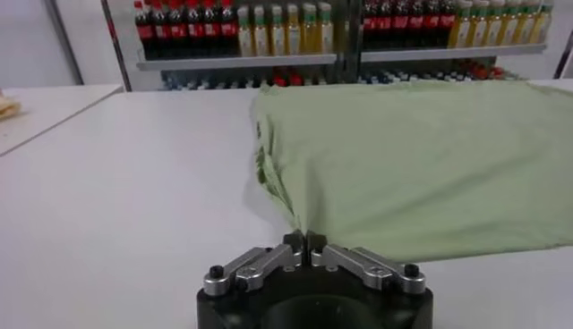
Of point <518, 68> and point <70, 69>, the one sitting further away is point <70, 69>.
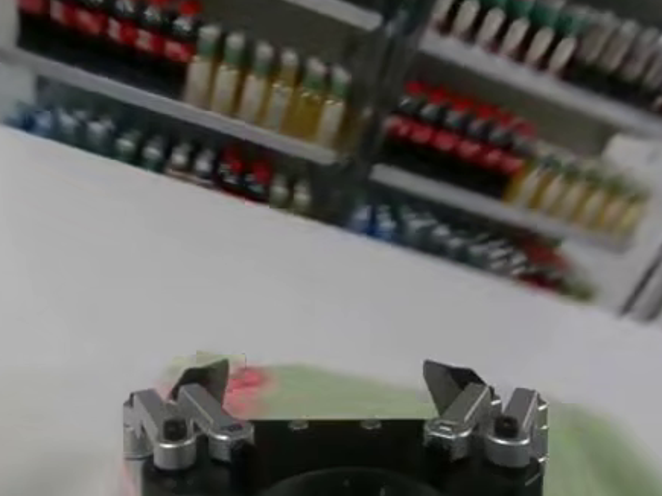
Of point <356, 47> and point <152, 85>, the one sitting further away is point <356, 47>.
